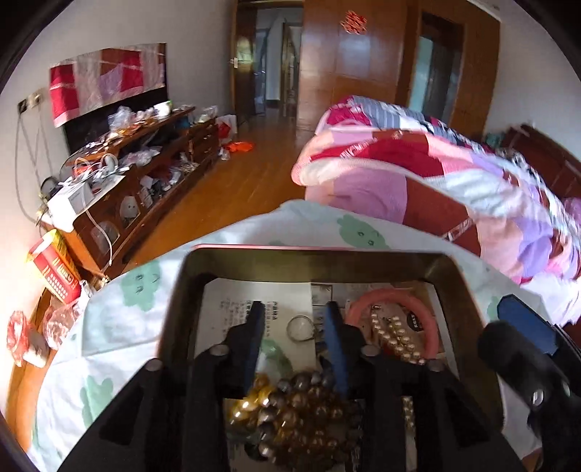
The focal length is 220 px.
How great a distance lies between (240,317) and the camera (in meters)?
0.147

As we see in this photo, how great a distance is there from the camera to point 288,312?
15.5cm

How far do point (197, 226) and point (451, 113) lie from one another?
288.7 cm

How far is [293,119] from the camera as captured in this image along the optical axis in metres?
2.922

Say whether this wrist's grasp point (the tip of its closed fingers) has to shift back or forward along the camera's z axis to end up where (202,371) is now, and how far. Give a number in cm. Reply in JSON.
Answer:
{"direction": "back", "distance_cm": 6.6}

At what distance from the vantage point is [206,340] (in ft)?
0.430

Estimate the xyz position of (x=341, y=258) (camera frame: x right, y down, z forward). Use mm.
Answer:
(34, 5, 150)

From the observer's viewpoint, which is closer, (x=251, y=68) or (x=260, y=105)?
(x=251, y=68)

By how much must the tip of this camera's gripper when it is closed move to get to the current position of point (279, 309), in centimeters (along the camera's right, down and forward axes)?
(-0.9, 0.7, 2.6)

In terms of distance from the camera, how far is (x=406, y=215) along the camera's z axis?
355 mm

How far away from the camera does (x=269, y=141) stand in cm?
213.9

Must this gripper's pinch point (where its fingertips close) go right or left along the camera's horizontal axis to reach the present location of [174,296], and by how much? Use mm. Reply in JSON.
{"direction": "left", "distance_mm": 65}

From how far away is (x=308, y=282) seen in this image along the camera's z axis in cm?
17.2

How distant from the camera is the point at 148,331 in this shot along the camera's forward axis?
0.432 feet

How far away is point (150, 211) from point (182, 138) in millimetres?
519

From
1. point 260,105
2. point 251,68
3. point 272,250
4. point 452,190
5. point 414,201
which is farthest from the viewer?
point 260,105

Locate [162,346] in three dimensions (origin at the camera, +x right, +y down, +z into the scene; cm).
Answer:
(-6.4, 4.7, 8.9)

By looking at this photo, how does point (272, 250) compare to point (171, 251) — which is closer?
point (272, 250)

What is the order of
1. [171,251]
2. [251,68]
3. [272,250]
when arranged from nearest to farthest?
[272,250] < [171,251] < [251,68]

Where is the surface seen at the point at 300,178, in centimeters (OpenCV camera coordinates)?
(2.6, -22.9, 67.6)

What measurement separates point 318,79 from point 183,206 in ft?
6.994

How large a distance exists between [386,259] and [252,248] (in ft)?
0.312

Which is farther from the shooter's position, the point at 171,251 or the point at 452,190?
the point at 452,190

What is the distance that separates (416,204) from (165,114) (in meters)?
1.301

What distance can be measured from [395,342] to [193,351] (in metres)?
0.130

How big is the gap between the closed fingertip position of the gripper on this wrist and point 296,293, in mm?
36

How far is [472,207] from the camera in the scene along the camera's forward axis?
0.387 metres
